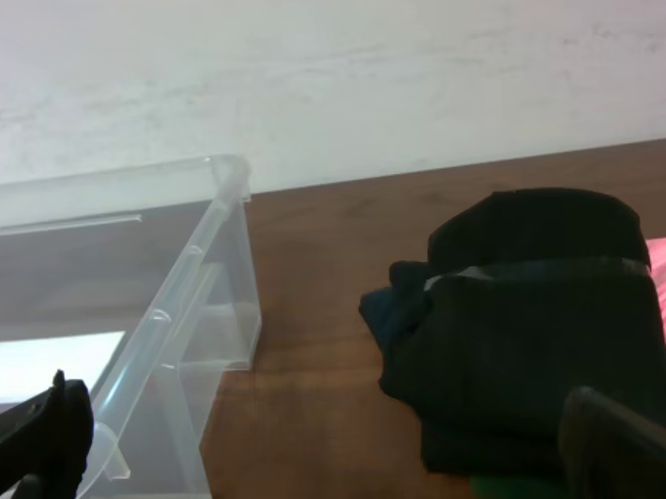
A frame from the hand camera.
1. With point (166, 486) as zero, what's the depth of point (94, 256)?
(1) 6 centimetres
(2) 9 centimetres
(3) 14 centimetres
(4) 22 centimetres
(3)
2. Point (73, 280) closer than point (616, 192)?
(1) No
(2) Yes
(2)
3. At what distance from the camera does point (87, 258) appear?
(1) 39 centimetres
(2) 22 centimetres
(1)
